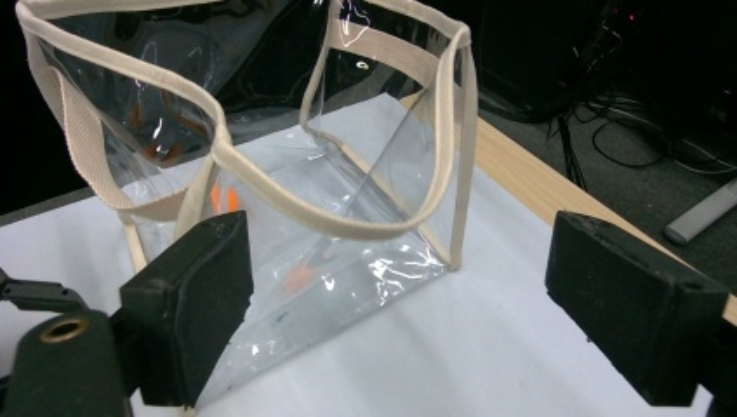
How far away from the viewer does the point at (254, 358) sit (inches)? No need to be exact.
Looks like 11 inches.
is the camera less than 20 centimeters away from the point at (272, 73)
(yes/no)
No.
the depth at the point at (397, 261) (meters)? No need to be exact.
It's about 0.35 meters away.
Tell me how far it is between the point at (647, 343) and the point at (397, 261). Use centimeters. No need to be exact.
Around 28 centimeters.
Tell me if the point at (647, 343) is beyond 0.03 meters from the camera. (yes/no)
Yes.
